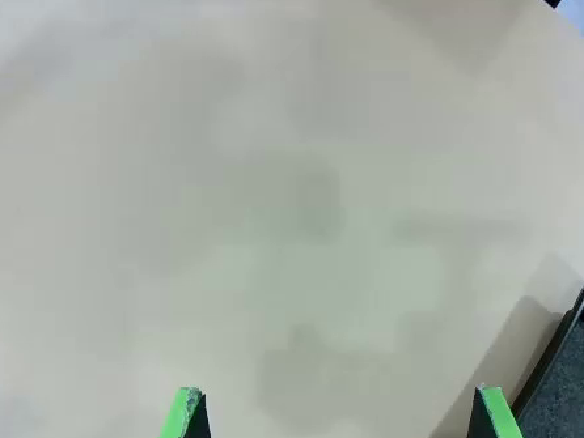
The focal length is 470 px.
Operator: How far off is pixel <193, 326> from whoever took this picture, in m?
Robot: ~0.251m
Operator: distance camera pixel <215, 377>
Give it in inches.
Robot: ~9.7in
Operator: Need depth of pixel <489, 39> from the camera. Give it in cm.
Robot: ~31.4cm
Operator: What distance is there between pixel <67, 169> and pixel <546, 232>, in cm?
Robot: ~30.9cm
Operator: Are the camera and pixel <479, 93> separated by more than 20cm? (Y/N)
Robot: Y
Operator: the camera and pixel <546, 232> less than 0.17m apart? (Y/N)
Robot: N
